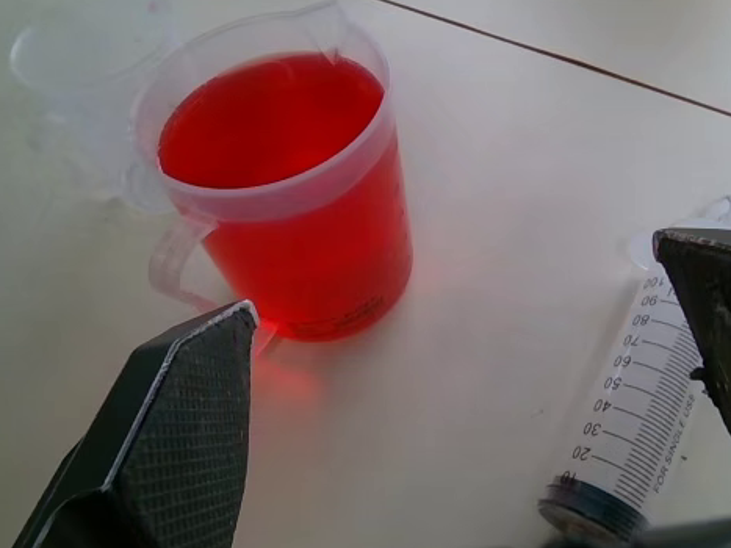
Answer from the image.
**Question:** depth from camera for the point at (24, 273)
(Unit: centimeters)
**Answer:** 29.2

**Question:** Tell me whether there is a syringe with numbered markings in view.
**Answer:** Yes, a syringe with numbered markings is on the right.

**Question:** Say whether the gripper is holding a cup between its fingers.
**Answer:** No, the gripper isn't holding a cup.

**Question:** At what distance from the camera does the point at (349, 353) appear in centimeters?
**Answer:** 24.3

**Question:** What's the depth of the point at (592, 104) in this frame in centimeters?
**Answer:** 30.5

**Question:** How far away from the viewer does the red liquid at (273, 121) sit in centimeters?
**Answer:** 22.5

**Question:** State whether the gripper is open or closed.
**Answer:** The gripper is open, with its two fingers spread apart.

